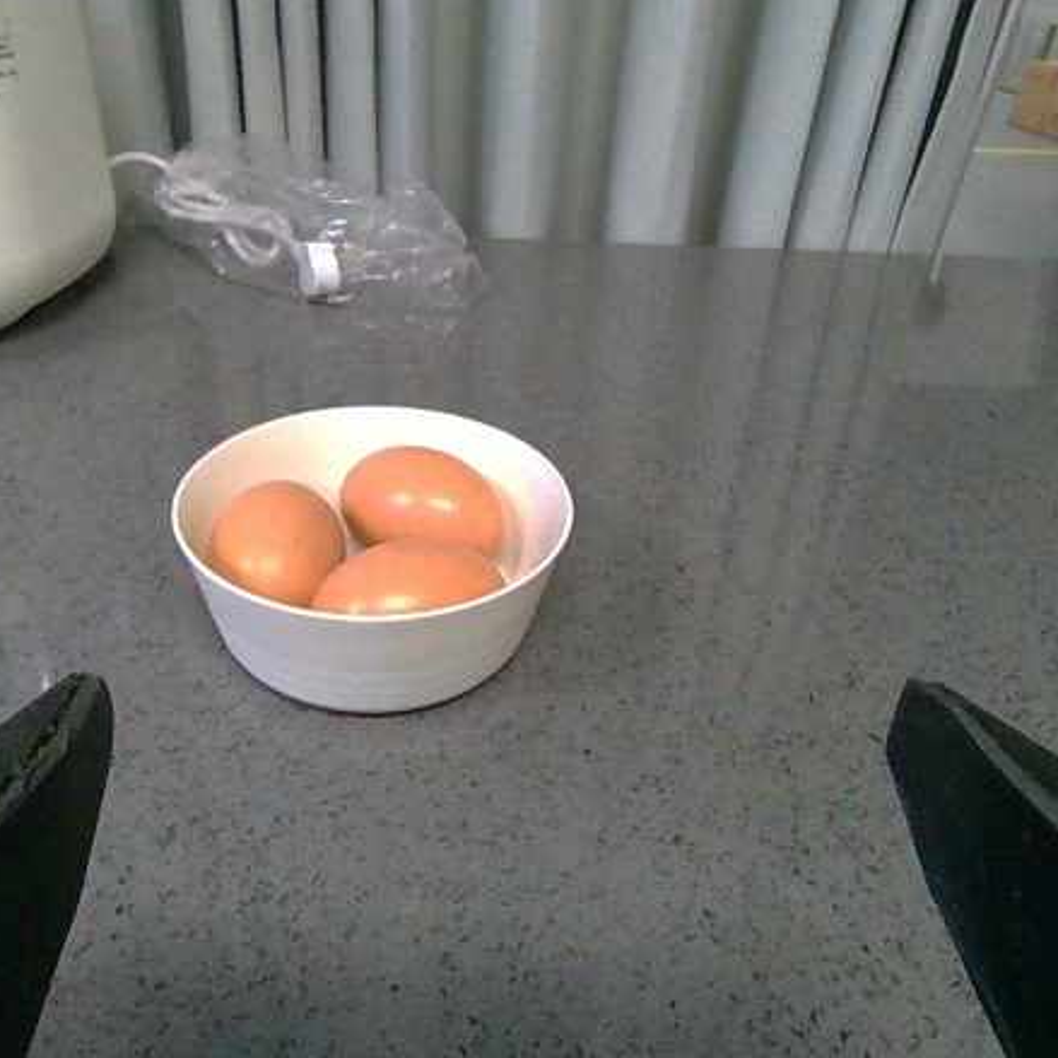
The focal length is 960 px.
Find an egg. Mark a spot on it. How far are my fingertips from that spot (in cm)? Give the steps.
Where the fingertips would meet: at (482, 707), depth ≈ 10.0 cm
Egg: at (391, 577), depth ≈ 25.9 cm
Ahead = object depth - fingertip depth = 25.9 - 10.0 = 15.9 cm
Right of the fingertips ≈ -1.2 cm
Down from the fingertips ≈ 0.0 cm
Distance = sqrt(ahead^2 + right^2 + down^2) = sqrt(15.9^2 + (-1.2)^2 + 0.0^2) = 15.9 cm
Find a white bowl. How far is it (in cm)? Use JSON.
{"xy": [422, 659], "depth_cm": 25.2}
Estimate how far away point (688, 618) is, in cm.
31.4
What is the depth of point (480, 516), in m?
0.305
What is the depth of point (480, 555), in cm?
30.3
